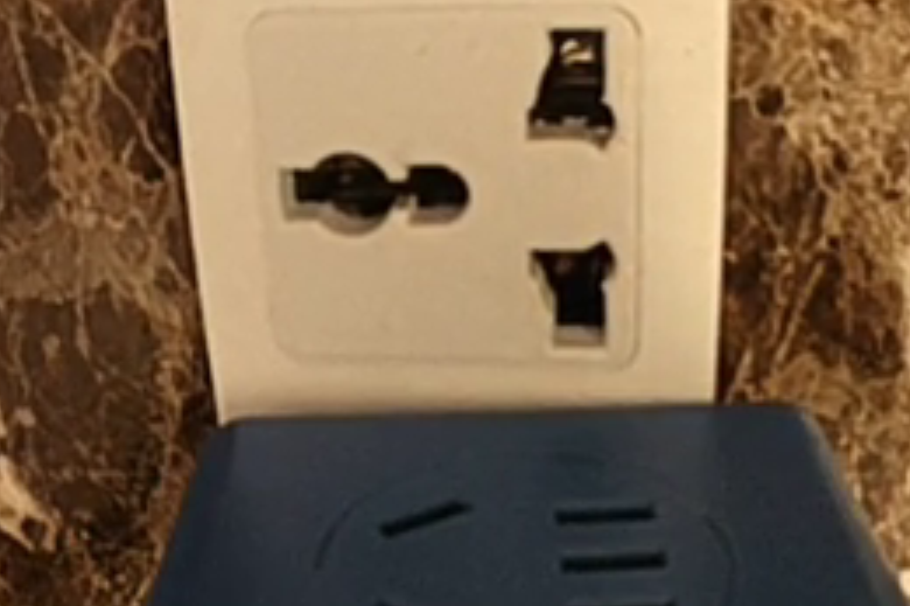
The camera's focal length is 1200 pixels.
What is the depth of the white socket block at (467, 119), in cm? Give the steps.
Real size ~ 4.8 cm
Edge pixels: (182, 130), (724, 110)
Size in the image = sqrt((724 - 182)**2 + (130 - 110)**2) = 542 px
Distance = focal length * real size / size in the image = 1200 * 4.8 / 542 = 10.6 cm
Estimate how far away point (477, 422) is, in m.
0.109
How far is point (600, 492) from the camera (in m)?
0.097
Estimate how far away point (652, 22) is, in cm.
9.9
